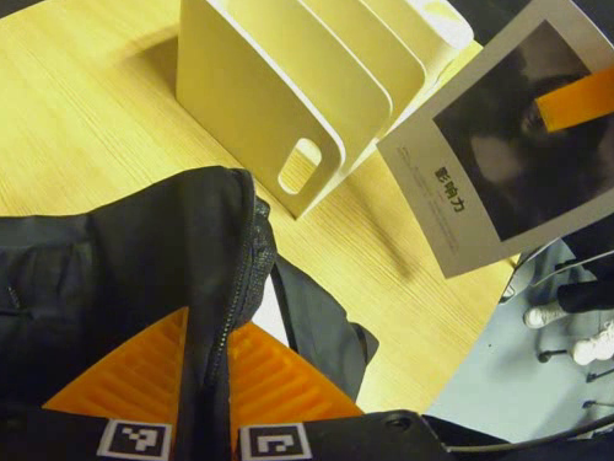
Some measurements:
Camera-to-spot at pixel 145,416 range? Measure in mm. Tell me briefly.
78mm from the camera.
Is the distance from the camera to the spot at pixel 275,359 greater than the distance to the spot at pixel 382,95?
No
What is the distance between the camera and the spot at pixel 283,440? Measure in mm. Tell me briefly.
74mm from the camera.
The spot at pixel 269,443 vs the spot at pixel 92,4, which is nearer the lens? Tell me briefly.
The spot at pixel 269,443, it seems.
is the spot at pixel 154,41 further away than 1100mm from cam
No
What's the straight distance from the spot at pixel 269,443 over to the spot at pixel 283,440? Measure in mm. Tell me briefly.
roughly 3mm
